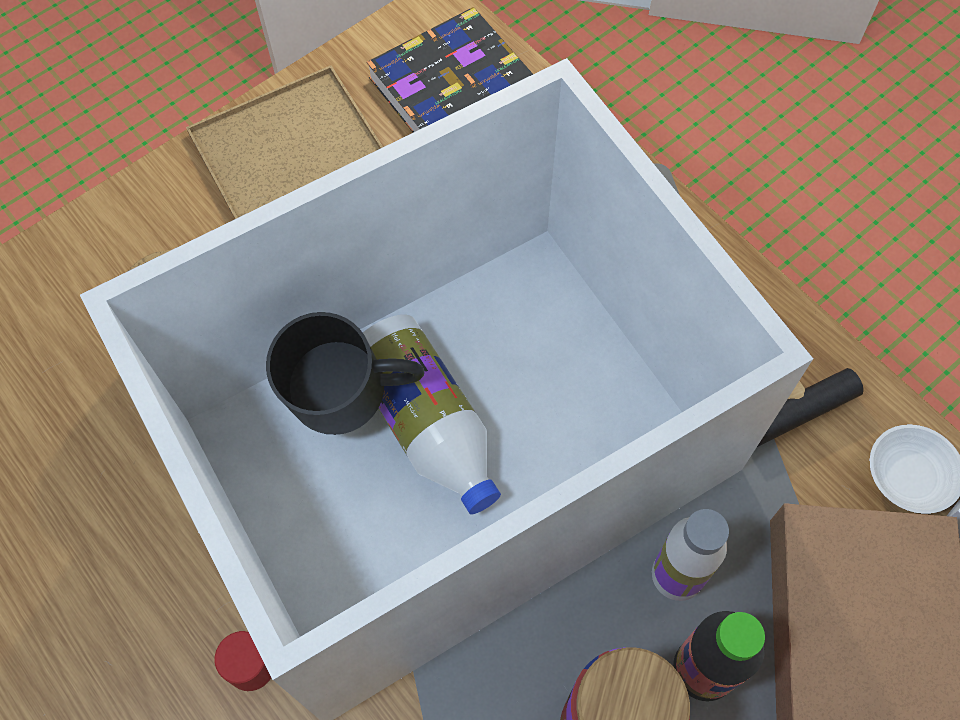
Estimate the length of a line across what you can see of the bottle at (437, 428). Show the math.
Physical size ≈ 17.8 cm
Edge pixels: (372, 326), (487, 506)
Size in the image = √((487 − 372)² + (506 − 326)²) = 214 px
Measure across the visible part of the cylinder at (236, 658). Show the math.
Physical size ≈ 4.5 cm
Edge pixels: (226, 637), (252, 690)
Size in the image = √((252 − 226)² + (690 − 637)²) = 59 px
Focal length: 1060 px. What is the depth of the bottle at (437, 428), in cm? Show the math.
Depth = focal length × physical size / size in the image = 1060 × 17.8 / 214 = 88.2 cm
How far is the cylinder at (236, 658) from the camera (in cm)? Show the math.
Depth = focal length × physical size / size in the image = 1060 × 4.5 / 59 = 80.8 cm
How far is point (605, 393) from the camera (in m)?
0.932
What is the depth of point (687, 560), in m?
0.769
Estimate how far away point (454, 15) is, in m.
1.127
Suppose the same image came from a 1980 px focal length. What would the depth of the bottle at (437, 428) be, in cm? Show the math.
Depth = focal length × physical size / size in the image = 1980 × 17.8 / 214 = 164.7 cm
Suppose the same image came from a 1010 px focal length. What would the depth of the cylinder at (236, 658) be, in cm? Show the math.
Depth = focal length × physical size / size in the image = 1010 × 4.5 / 59 = 77.0 cm
